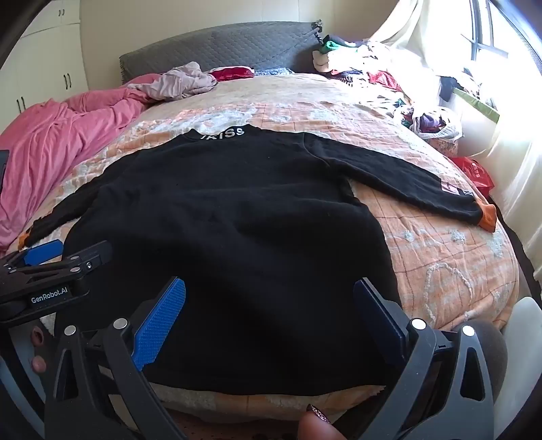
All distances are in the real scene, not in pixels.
what is distance between pixel (303, 314) and pixel (224, 78)
About 181.3 centimeters.
How far does the camera sit from pixel (426, 283)?
About 16.5 centimeters.
Please tell me whether pixel (224, 78) or pixel (195, 234) is farther from the camera.
Pixel (224, 78).
Depth estimate for pixel (303, 314), please.
About 15.6 centimeters.
